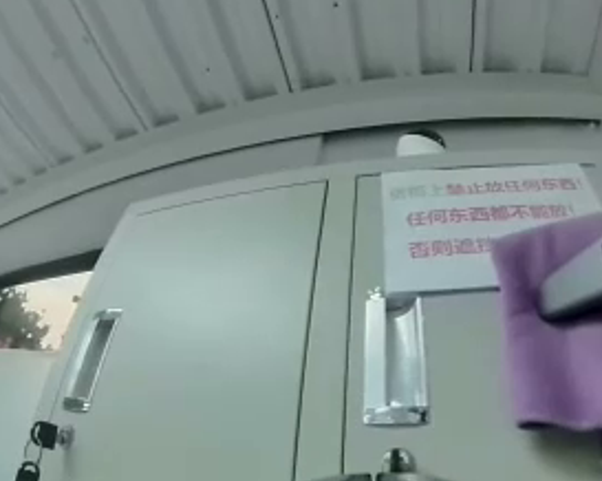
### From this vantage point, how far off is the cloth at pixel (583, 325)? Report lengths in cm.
It's 14.0 centimeters away.

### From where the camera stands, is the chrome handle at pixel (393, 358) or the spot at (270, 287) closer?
The chrome handle at pixel (393, 358) is the nearer one.

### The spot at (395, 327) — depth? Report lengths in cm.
It's about 22.5 centimeters away.

